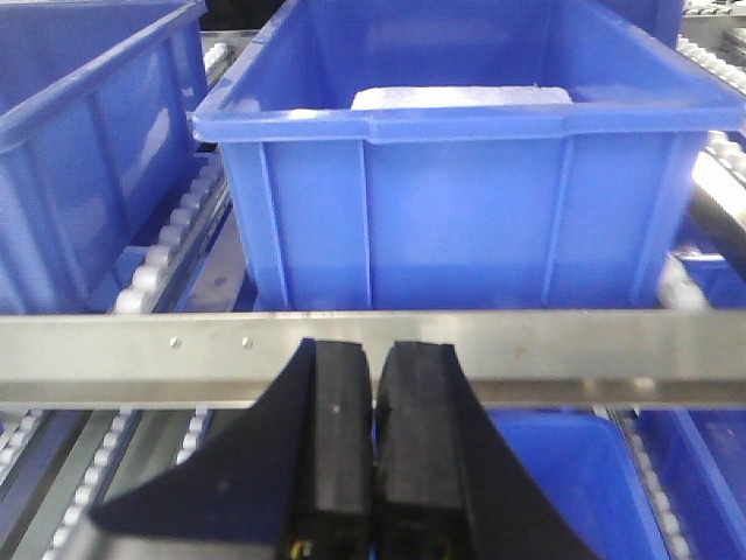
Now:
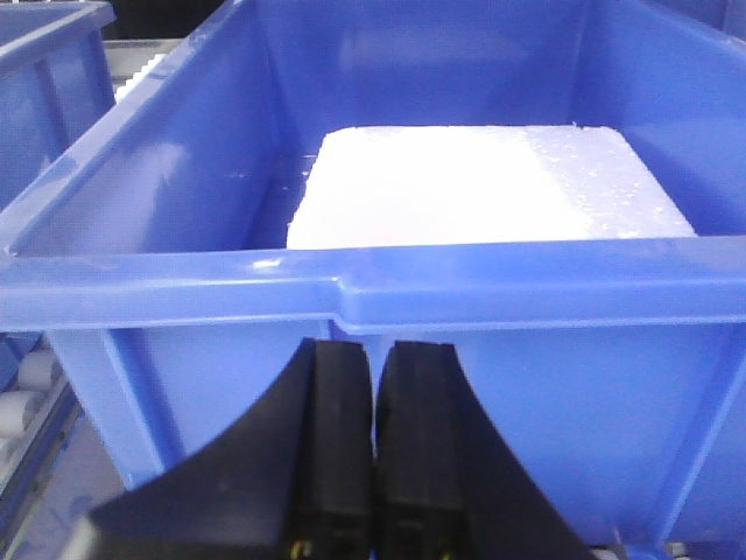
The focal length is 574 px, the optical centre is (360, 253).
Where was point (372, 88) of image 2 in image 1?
[391, 64]
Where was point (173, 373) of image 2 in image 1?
[284, 179]
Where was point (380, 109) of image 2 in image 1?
[397, 80]
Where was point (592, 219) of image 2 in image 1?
hidden
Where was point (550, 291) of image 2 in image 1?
[456, 121]
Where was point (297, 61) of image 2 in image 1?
[336, 44]
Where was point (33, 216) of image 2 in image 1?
[221, 99]
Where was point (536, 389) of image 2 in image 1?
[463, 191]
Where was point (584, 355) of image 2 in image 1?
[484, 170]
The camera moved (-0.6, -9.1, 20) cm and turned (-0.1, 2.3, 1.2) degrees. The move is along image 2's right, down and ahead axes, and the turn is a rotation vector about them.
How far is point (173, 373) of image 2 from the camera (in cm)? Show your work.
Match in image 1: (284, 179)
Lens distortion: small
Corrected for the turn = (284, 179) rotated by (0.1, -2.3, -1.2) degrees = (259, 179)
Shift in y = 179 - 373 = -194 px
Pixels from centre = 179 - 253 = -74 px
Depth = (focal length × move down - pixels from centre × move ahead) / shift = (574 × (-9.1) - (-74) × 20) / (-194) = (-5223.4 - (-1480)) / (-194) = -3743.4 / (-194) = 19.3 cm
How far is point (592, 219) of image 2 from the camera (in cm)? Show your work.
Match in image 1: hidden, so can't triangulate
Estimated depth ≈ 34.7 cm
